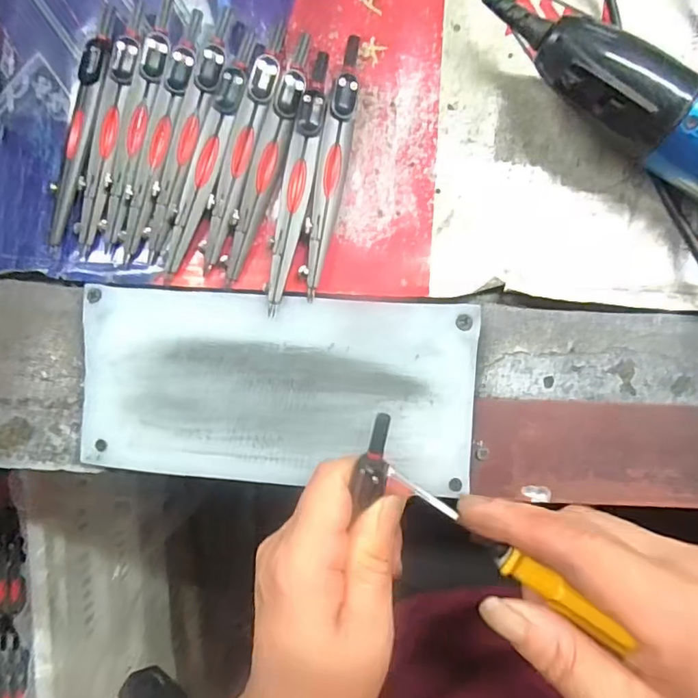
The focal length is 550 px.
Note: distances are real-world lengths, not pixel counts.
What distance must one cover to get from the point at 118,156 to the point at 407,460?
0.213 meters

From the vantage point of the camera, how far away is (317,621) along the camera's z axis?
209 millimetres

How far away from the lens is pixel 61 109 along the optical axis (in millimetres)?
291

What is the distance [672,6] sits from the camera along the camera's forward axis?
0.271 m

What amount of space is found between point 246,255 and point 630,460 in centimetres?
21.5

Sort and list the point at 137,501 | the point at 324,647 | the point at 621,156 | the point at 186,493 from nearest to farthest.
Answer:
the point at 324,647
the point at 621,156
the point at 137,501
the point at 186,493

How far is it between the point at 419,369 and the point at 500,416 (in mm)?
47

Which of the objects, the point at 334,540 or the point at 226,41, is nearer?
the point at 334,540

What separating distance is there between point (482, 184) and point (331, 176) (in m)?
0.075

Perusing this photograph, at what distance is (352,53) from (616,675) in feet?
0.937

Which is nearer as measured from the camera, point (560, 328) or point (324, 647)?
point (324, 647)

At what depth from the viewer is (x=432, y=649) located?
0.263m

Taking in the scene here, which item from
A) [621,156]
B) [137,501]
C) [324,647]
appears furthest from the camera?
[137,501]

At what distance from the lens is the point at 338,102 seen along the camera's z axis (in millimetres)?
271

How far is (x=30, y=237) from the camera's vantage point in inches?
11.38

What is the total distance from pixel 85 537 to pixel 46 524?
0.305 feet

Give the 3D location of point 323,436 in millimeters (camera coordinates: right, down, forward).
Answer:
(-13, 43, 271)

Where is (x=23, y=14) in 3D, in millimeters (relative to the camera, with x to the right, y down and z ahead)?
(-178, -183, 298)

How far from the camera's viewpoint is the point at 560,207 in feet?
0.883

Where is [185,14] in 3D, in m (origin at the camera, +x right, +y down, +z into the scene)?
(-0.086, -0.175, 0.286)

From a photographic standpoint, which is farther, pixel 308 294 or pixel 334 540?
pixel 308 294

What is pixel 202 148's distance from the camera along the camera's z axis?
0.277 meters

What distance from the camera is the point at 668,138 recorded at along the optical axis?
231 millimetres
